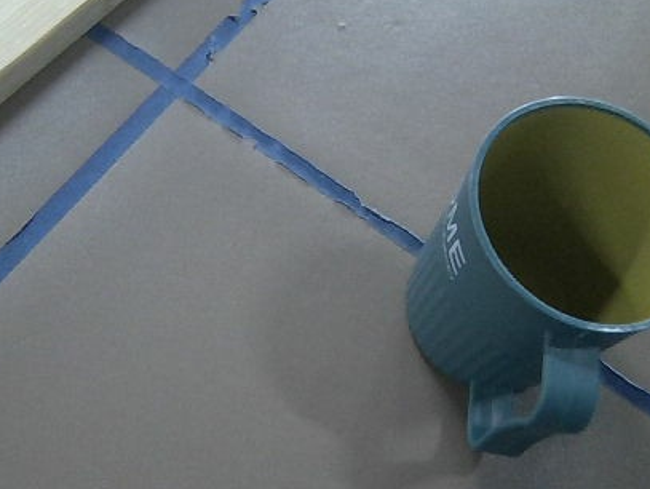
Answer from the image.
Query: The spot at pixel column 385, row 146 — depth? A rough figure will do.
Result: 35 cm.
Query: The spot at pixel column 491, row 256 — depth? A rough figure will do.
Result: 23 cm.
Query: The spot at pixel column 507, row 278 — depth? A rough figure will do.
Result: 22 cm.
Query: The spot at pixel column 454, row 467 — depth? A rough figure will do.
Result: 29 cm.
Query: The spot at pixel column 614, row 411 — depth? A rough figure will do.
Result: 31 cm.
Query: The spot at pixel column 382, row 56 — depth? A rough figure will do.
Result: 37 cm.
